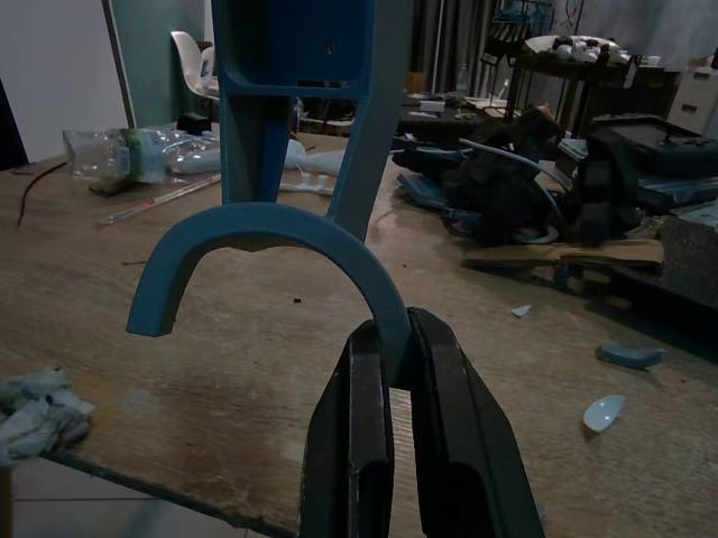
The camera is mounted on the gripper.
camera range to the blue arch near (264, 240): 0.102 m
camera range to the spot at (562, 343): 0.305 m
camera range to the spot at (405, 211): 0.524 m
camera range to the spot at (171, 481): 0.209 m
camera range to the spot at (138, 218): 0.482 m
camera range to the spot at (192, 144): 0.587 m
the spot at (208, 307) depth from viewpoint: 0.333 m
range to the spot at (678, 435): 0.236 m
